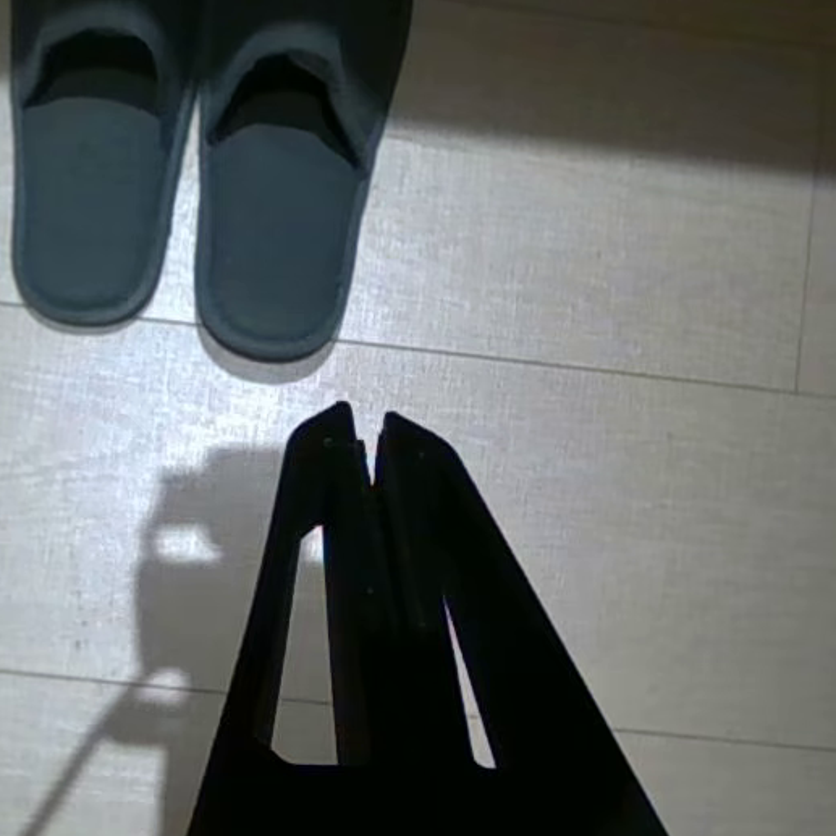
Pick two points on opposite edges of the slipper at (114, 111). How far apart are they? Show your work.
Physical size ≈ 9.4 cm
Edge pixels: (13, 111), (190, 111)
Size in pixels = 190 - 13 = 177 px
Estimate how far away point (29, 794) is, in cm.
55.7
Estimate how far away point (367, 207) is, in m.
0.570
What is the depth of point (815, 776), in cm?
57.8
